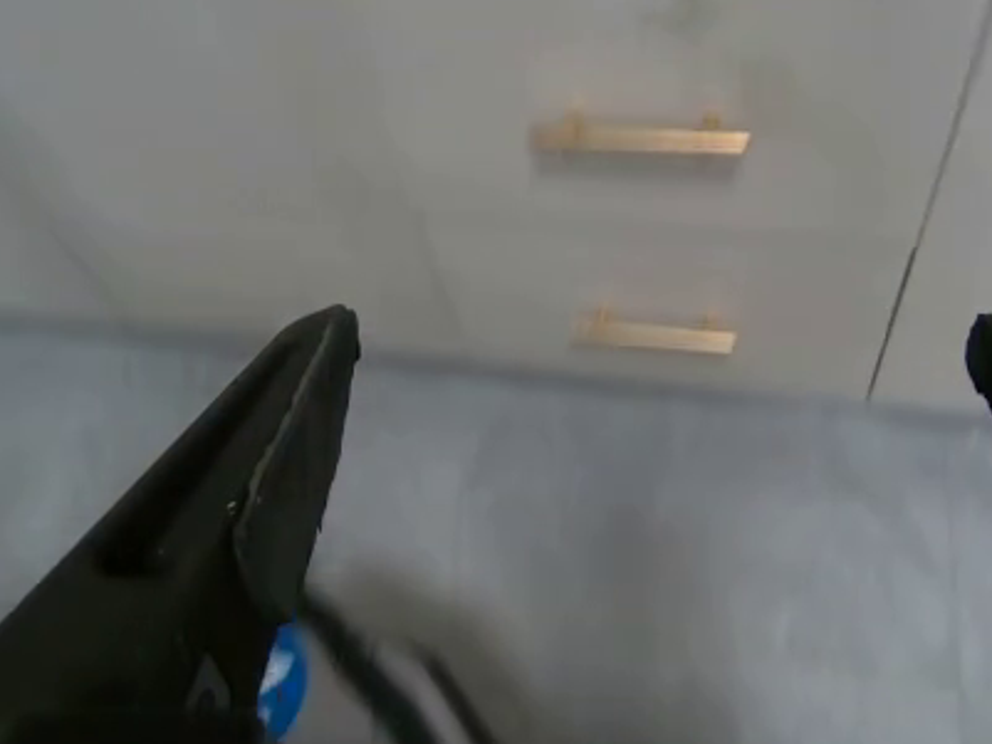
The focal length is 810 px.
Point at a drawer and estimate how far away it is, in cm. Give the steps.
Location: (792, 290)
Endpoints: (443, 282), (885, 320)
Apparent span = √((885 - 443)² + (320 - 282)²) = 444 px
Physical span ≈ 40.4 cm
Distance = focal length × physical span / apparent span = 810 × 40.4 / 444 = 73.7 cm
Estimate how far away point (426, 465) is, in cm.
89.5
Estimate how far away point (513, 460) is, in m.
0.89
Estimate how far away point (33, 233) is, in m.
0.80
